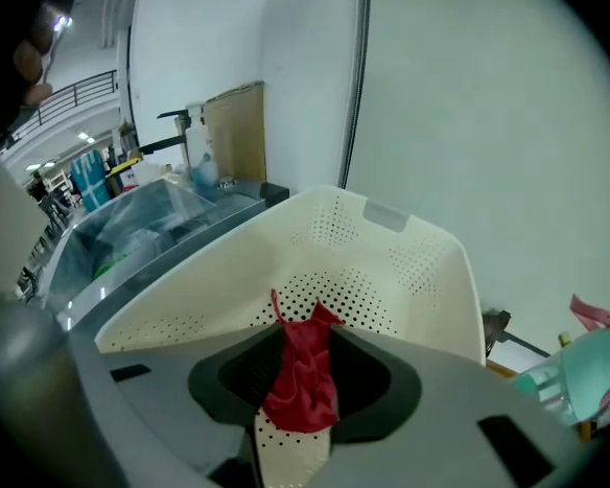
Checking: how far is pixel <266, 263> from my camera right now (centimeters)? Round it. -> 22 centimeters.
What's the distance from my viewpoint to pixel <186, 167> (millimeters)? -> 347 millimeters.
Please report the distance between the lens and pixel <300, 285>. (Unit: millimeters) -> 268 millimeters.
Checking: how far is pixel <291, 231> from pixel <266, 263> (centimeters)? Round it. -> 6 centimeters.
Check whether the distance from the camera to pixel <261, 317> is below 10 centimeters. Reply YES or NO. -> NO.
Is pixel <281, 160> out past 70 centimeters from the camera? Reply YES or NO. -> NO.
